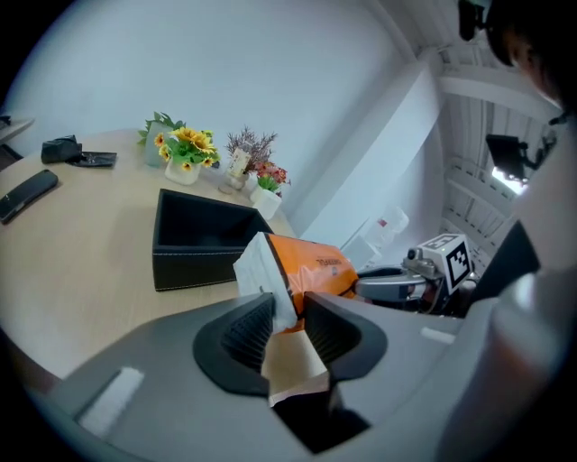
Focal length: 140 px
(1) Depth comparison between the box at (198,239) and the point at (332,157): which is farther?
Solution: point at (332,157)
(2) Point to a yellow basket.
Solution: No yellow basket visible
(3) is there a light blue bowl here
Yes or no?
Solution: No
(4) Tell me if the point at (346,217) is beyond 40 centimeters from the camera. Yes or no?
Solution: Yes
